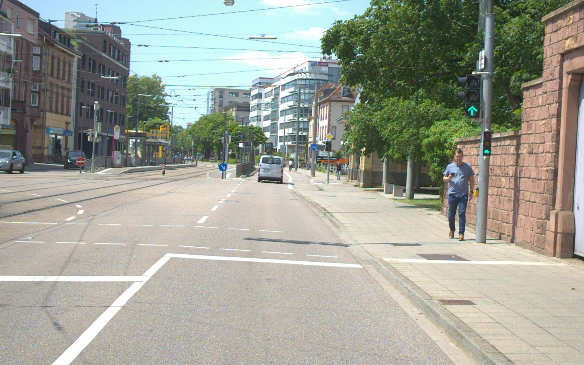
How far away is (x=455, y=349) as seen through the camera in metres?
8.46

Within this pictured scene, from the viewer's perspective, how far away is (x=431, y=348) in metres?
8.42

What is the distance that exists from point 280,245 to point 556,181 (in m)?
4.68

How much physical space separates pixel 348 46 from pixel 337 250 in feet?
52.1

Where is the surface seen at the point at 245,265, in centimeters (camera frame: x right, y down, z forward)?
(-60, 117, 1407)

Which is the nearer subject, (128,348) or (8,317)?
(128,348)

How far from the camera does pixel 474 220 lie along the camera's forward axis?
67.0 feet

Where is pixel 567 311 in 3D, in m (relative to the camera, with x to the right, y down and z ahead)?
(2.61, 1.24, 9.80)

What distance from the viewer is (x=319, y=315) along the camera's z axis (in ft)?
32.4

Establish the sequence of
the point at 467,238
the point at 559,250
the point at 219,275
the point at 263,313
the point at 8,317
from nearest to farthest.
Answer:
1. the point at 8,317
2. the point at 263,313
3. the point at 219,275
4. the point at 559,250
5. the point at 467,238

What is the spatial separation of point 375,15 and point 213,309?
21060mm

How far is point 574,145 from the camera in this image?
53.6 feet

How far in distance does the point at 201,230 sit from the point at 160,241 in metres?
2.49

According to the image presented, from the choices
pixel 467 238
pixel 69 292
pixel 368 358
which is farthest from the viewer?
pixel 467 238

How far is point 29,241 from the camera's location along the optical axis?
16.8m

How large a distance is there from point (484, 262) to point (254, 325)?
6.64m

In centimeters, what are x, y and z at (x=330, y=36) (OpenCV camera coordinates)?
(127, -444, 3274)

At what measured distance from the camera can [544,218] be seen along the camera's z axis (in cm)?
1756

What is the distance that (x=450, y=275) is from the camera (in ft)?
42.7

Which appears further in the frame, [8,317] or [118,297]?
[118,297]

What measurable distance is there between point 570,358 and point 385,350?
1.55m

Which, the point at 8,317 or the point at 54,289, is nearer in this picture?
the point at 8,317

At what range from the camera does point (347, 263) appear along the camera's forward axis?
15.3 metres
